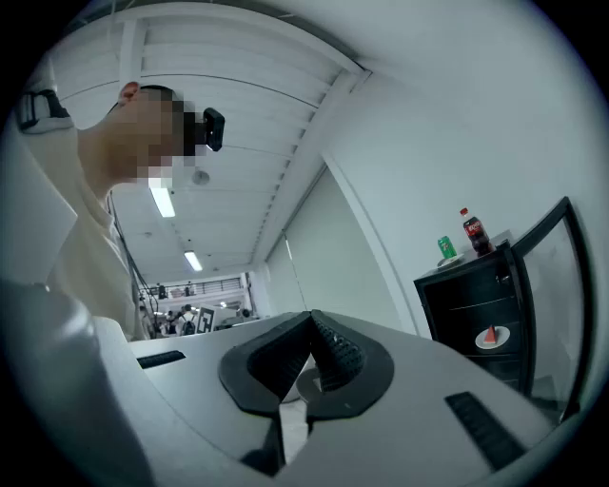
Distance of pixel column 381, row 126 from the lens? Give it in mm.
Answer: about 856 millimetres
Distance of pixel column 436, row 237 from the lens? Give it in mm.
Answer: about 680 millimetres
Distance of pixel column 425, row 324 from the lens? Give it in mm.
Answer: about 713 millimetres
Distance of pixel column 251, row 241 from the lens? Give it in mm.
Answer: about 3232 millimetres
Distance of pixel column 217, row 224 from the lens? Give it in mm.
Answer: about 2370 millimetres
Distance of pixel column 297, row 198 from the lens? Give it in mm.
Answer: about 2143 millimetres
